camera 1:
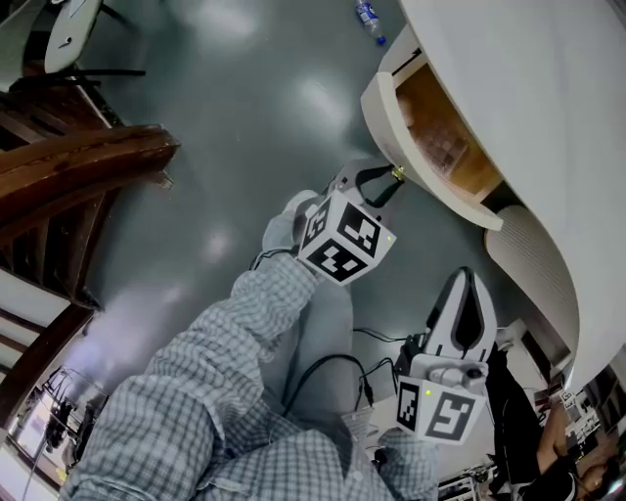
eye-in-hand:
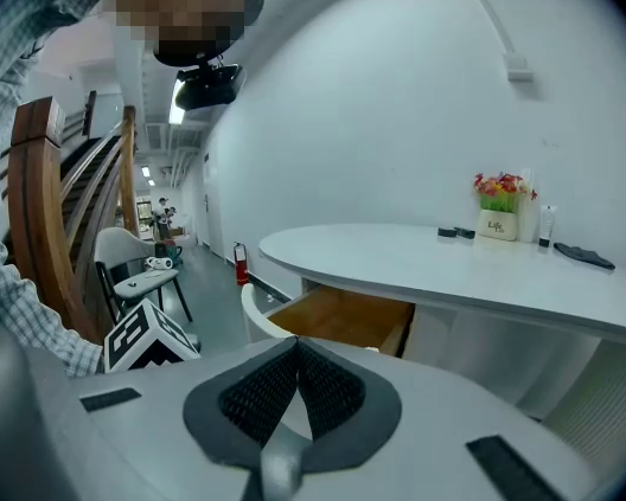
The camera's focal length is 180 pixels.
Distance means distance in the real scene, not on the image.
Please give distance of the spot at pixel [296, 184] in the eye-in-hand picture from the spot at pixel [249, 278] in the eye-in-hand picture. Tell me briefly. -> Somewhere around 131.3 cm.
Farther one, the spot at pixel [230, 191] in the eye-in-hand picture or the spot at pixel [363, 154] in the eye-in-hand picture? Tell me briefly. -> Probably the spot at pixel [230, 191] in the eye-in-hand picture.
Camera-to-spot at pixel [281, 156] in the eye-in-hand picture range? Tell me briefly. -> Close to 119.7 cm.
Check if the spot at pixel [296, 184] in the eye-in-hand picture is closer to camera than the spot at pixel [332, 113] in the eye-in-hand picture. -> no
